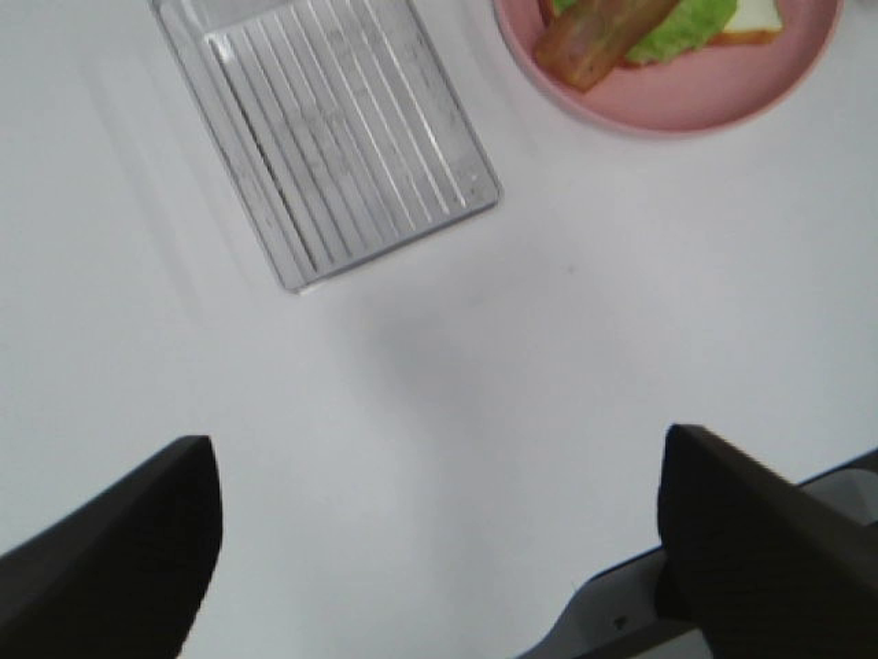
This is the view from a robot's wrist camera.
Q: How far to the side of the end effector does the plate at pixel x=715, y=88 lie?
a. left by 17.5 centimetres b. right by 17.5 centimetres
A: b. right by 17.5 centimetres
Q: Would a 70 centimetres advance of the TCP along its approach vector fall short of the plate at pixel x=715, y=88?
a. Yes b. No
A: b. No
